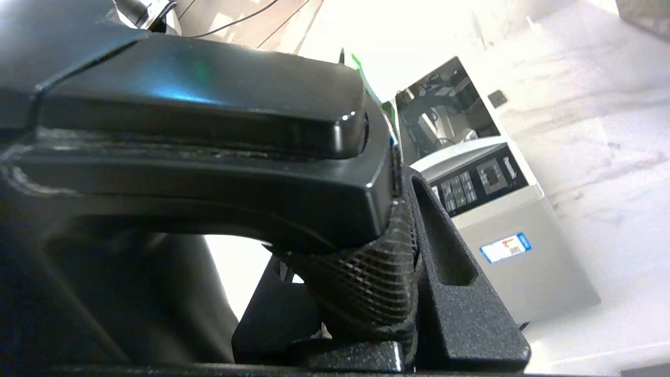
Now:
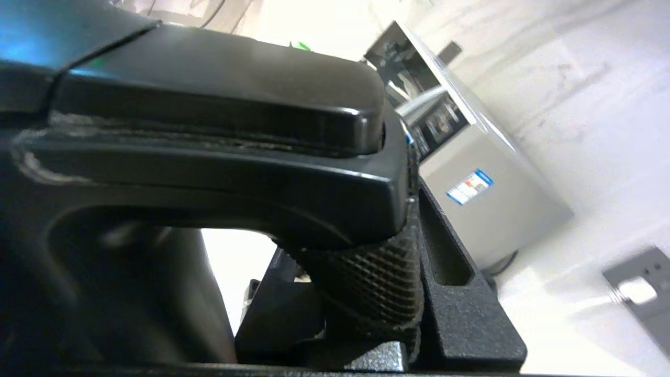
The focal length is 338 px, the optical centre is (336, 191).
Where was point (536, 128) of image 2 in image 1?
[573, 199]
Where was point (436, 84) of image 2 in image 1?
[498, 133]
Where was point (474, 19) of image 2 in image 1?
[526, 74]
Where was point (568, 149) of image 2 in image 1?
[604, 230]
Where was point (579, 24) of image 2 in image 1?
[637, 106]
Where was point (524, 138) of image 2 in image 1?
[558, 206]
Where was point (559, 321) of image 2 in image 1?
out of view
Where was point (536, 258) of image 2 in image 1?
[548, 334]
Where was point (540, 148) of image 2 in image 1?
[574, 221]
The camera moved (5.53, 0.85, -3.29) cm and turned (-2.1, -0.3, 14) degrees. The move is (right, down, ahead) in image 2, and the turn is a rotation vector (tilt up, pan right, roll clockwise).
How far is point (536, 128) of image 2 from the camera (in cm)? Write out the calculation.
Match in image 1: (573, 199)
Lens distortion: small
With the camera's turn undone = (573, 199) rotated by (2.1, 0.3, -14) degrees = (570, 129)
Parallax in x = 570 - 536 = 34 px
Pixels from centre = 570 - 336 = 234 px
Depth = (focal length × move right - pixels from centre × move ahead) / parallax = (338 × 5.53 - 234 × (-3.29)) / 34 = (1869.14 - (-769.86)) / 34 = 2639 / 34 = 77.6 cm
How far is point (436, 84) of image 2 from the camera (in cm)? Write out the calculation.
Match in image 1: (498, 133)
Lens distortion: small
With the camera's turn undone = (498, 133) rotated by (2.1, 0.3, -14) degrees = (481, 82)
Parallax in x = 481 - 436 = 45 px
Pixels from centre = 481 - 336 = 145 px
Depth = (focal length × move right - pixels from centre × move ahead) / parallax = (338 × 5.53 - 145 × (-3.29)) / 45 = (1869.14 - (-477.05)) / 45 = 2346.19 / 45 = 52.1 cm
